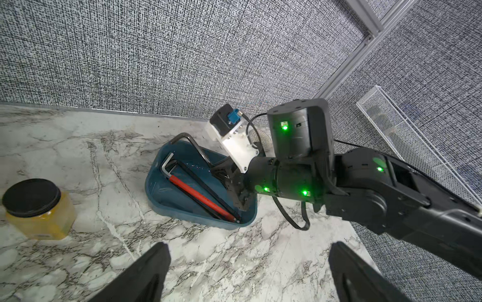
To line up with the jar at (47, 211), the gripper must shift left.
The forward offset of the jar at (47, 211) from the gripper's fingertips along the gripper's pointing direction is 3.6 in.
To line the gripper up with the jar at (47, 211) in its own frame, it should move 9.5 in to the left and 2.5 in down.
